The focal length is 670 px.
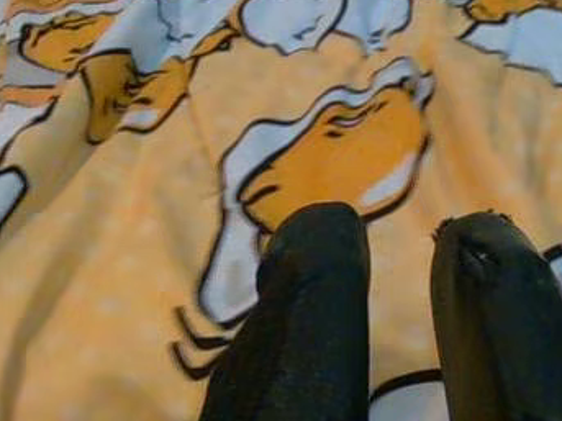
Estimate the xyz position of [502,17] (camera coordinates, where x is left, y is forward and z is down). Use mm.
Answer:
(-181, 526, -158)

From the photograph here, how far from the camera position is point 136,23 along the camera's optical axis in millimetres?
598

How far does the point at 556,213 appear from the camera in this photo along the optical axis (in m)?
0.334

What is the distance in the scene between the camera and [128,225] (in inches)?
15.66

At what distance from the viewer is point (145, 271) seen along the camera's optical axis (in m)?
0.366

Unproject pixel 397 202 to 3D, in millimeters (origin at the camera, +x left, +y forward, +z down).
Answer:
(-64, 362, -4)

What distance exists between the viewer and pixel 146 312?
34.5 cm

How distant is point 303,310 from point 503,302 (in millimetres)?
22

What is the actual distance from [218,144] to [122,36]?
184 mm

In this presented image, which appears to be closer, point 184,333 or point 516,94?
point 184,333

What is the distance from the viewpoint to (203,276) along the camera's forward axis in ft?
1.180

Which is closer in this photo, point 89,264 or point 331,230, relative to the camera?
point 331,230

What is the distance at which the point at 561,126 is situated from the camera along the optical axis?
0.393m

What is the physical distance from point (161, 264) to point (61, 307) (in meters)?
0.054

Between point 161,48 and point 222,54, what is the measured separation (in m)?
0.066

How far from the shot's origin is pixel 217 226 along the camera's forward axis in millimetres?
388

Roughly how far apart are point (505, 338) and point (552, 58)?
45.3cm

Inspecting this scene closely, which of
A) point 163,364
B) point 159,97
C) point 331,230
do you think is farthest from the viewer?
point 159,97

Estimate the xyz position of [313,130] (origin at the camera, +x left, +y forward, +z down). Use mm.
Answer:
(-22, 438, -53)

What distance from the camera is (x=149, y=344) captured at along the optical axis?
0.333 m

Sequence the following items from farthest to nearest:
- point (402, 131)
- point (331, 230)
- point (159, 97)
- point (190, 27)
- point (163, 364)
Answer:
point (190, 27) → point (159, 97) → point (402, 131) → point (163, 364) → point (331, 230)

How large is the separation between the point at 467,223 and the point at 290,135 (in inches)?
14.12
